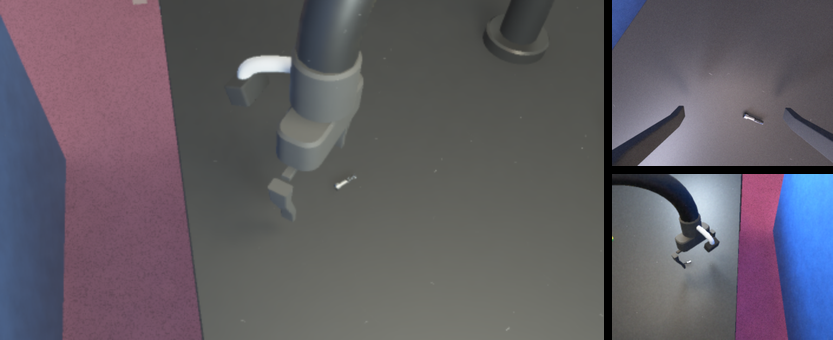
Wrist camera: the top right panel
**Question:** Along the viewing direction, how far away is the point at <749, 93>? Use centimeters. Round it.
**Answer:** About 14cm.

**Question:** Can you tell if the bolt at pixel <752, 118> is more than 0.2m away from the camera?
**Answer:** No.

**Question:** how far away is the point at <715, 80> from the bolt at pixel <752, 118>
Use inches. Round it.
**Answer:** About 3in.

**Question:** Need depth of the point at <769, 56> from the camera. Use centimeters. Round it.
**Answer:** About 12cm.

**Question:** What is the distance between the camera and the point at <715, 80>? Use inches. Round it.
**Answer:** About 5in.

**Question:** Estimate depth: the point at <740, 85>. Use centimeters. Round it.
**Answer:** About 13cm.

